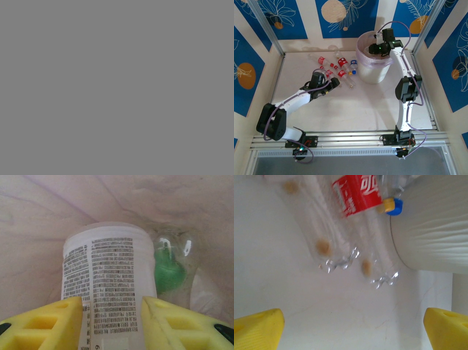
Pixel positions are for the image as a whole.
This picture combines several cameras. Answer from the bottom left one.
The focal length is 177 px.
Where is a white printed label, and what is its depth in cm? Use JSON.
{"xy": [108, 269], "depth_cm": 9.5}
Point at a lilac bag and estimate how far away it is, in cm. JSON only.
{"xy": [56, 189], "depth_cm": 11.3}
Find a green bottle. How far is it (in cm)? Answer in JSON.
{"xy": [169, 269], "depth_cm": 16.1}
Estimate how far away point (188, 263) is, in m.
0.165
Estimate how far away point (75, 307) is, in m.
0.079
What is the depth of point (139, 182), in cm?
12.2
